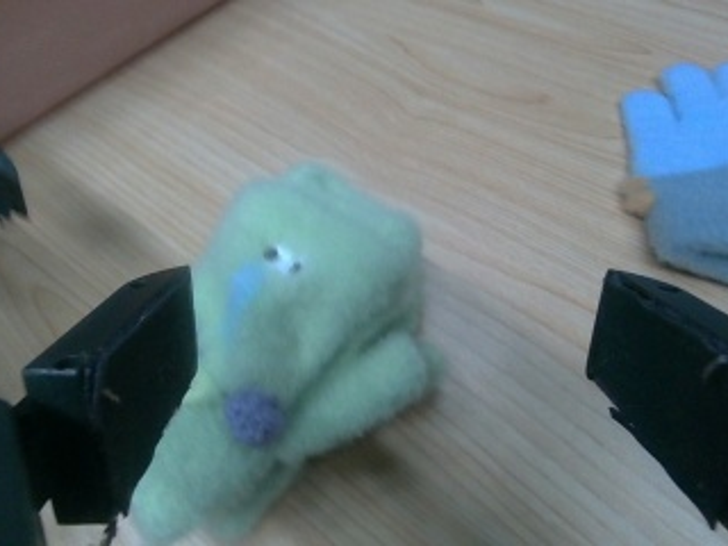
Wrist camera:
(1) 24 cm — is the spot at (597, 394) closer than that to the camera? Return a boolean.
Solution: true
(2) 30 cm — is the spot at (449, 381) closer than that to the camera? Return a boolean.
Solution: true
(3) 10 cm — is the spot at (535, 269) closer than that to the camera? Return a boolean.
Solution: false
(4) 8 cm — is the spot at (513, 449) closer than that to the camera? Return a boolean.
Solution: false
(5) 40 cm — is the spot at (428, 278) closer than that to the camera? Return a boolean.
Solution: true
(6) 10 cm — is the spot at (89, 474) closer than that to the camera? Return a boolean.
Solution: true
